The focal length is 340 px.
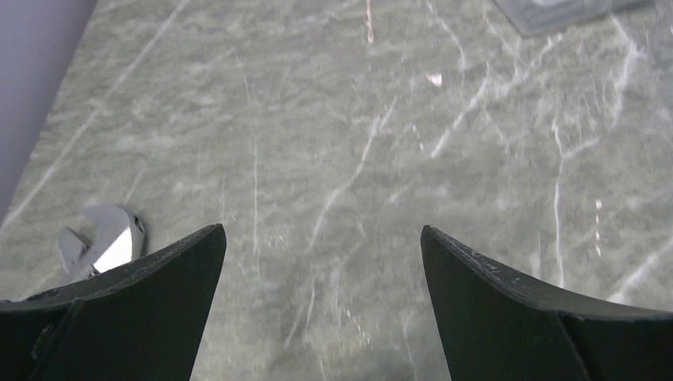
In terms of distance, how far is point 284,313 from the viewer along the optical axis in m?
0.197

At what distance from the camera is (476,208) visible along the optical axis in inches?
8.36

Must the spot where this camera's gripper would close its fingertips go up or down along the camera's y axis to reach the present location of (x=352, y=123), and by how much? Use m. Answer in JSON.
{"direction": "up", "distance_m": 0.068}

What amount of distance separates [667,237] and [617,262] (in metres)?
0.034

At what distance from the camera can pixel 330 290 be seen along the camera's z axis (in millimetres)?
200

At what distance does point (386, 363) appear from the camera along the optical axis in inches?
7.08

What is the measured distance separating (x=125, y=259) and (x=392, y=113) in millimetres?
202

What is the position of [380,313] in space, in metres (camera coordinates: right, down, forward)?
(0.025, 0.068, 0.191)

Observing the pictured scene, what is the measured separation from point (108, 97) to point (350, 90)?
8.22 inches

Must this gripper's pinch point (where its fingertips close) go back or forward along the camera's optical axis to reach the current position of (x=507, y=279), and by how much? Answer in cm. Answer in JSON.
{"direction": "back", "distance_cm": 6.2}

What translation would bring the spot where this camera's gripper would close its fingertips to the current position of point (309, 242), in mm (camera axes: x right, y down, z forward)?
(-10, 14, 65)

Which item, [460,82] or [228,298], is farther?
[460,82]

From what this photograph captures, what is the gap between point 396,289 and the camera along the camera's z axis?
0.196m

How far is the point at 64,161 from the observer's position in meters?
0.265

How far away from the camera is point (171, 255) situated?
0.105 meters

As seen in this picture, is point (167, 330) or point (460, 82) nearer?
point (167, 330)

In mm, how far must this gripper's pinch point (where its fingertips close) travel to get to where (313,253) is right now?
65

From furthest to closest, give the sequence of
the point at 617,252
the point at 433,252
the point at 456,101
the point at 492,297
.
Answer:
the point at 456,101, the point at 617,252, the point at 433,252, the point at 492,297

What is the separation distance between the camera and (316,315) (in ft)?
0.638

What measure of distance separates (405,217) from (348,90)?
0.371 feet

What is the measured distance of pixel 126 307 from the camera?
0.080m

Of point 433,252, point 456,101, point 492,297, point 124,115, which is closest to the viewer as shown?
point 492,297

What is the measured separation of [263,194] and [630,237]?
0.223 meters

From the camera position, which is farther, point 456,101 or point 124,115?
point 124,115

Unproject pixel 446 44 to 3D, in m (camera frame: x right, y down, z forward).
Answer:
(0.090, -0.120, 0.276)

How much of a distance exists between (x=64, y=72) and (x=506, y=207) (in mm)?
426

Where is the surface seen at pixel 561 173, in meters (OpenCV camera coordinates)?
(0.144, -0.012, 0.216)
